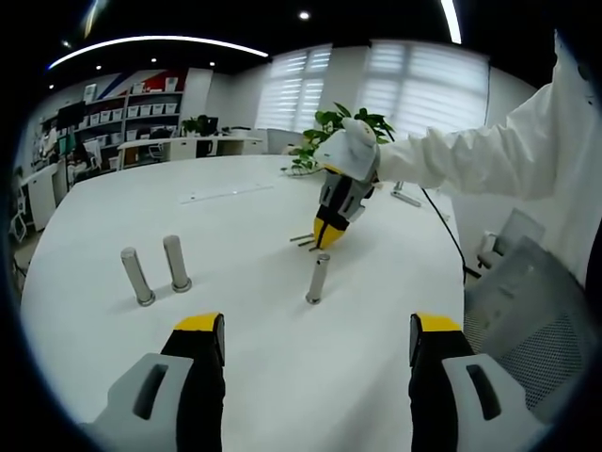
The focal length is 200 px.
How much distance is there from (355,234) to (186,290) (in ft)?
1.07

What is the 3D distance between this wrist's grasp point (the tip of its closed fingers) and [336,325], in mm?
96

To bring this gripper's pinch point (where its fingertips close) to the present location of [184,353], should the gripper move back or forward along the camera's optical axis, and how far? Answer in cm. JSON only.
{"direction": "back", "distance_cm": 5.4}

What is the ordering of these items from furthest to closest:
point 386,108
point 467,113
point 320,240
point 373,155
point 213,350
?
point 386,108 > point 467,113 > point 320,240 > point 373,155 > point 213,350

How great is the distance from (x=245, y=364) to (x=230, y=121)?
5.39 meters

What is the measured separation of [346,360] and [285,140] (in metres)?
1.76

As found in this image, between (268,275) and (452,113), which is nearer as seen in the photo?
(268,275)

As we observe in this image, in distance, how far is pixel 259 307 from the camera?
0.20 metres

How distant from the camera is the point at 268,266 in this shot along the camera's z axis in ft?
0.87

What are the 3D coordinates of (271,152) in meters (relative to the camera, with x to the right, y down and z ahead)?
(-0.364, -0.659, 1.576)

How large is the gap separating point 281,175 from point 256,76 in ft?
14.52

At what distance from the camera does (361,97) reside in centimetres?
225.2

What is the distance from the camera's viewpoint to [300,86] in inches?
111.23

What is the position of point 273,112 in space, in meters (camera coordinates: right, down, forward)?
(-0.795, -2.266, 3.331)

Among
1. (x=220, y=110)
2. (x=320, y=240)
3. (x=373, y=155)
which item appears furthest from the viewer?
(x=220, y=110)

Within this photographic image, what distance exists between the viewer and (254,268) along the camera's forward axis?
25.6 cm

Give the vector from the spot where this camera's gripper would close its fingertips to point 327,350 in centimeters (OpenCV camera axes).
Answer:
(0.9, 5.8, 5.2)

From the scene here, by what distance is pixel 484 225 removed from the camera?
1652mm

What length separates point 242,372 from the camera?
0.13 m

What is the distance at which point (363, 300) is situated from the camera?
241 millimetres

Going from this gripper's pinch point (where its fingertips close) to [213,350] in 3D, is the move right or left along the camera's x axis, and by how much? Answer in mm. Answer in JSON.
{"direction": "left", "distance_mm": 50}

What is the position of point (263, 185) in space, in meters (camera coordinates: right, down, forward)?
(-0.155, -0.135, 0.592)

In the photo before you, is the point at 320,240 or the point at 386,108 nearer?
the point at 320,240

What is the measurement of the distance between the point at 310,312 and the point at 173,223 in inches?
11.54

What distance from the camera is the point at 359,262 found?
32.1cm

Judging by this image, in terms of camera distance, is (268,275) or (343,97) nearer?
(268,275)

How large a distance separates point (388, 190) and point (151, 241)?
3.180 feet
